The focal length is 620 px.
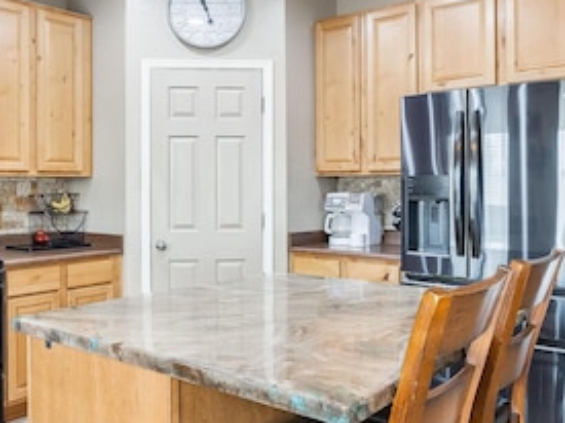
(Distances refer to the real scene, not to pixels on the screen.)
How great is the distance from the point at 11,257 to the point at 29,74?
1198 mm

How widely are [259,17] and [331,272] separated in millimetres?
1732

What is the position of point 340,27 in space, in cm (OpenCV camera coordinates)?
(37, -125, 426)

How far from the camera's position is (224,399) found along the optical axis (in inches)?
64.6

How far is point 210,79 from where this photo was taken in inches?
159

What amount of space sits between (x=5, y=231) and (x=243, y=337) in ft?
9.96

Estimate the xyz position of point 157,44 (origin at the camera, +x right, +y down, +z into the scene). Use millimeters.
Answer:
(-835, -1102, 3995)

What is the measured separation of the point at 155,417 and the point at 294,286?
1.01 meters

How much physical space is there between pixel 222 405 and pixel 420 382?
2.03ft

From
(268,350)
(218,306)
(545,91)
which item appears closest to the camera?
(268,350)

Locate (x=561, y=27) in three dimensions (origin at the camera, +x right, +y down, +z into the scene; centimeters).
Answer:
(147, -98, 345)

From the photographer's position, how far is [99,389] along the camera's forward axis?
62.4 inches

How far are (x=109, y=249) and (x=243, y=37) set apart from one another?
5.40ft

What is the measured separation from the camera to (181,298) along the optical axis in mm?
2096

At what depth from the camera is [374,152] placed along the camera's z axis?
417cm

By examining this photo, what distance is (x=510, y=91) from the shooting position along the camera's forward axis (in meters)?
3.23

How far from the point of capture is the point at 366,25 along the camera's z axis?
4.15 m

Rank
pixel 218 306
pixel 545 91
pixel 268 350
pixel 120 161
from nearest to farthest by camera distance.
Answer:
pixel 268 350 → pixel 218 306 → pixel 545 91 → pixel 120 161

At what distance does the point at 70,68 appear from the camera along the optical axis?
4.06 metres

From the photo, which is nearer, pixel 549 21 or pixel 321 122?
pixel 549 21

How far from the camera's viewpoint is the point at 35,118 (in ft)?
12.7

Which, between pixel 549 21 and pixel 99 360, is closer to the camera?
pixel 99 360
